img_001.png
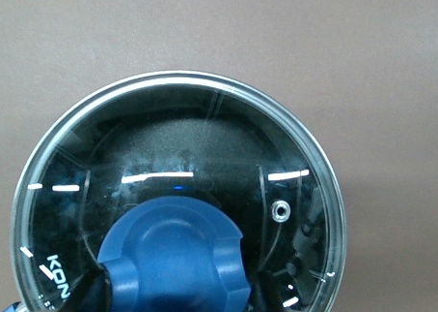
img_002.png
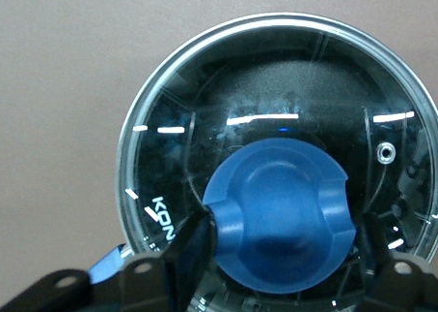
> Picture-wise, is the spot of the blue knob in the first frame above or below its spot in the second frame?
Below
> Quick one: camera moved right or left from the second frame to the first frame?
Right
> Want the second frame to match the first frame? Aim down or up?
Up
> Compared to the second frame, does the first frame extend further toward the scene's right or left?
Right
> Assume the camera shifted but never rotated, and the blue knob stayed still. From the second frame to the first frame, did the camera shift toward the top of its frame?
Yes
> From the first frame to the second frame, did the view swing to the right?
No
